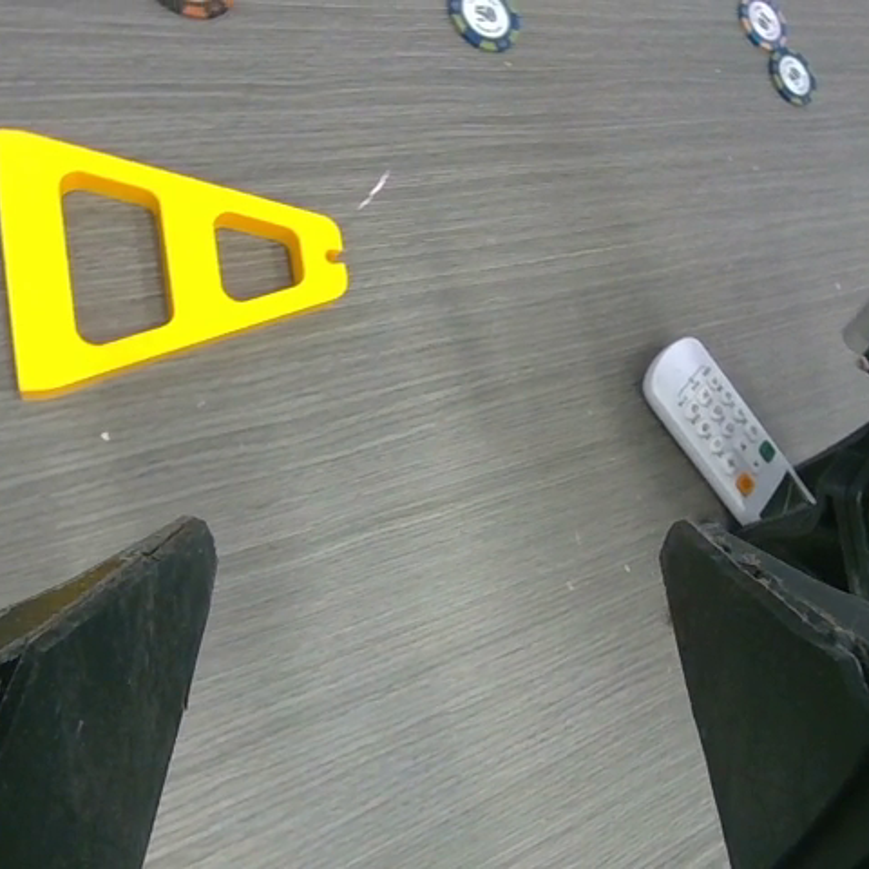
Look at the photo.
(1) Reading the scene right to left like a line of text, which comes first, the yellow plastic triangle or the remote control?
Solution: The remote control
(2) If a cloth were dragged sideways across the view toward the right, which would be the final one it met, the yellow plastic triangle or the remote control?
Solution: The remote control
(3) Ranking the objects by how close they appear to the image's bottom edge, closest first, does the yellow plastic triangle rank above the remote control?
Solution: No
(4) Turn the image a quarter turn anticlockwise: which of the yellow plastic triangle or the remote control is then nearer the left-hand edge?
Solution: The yellow plastic triangle
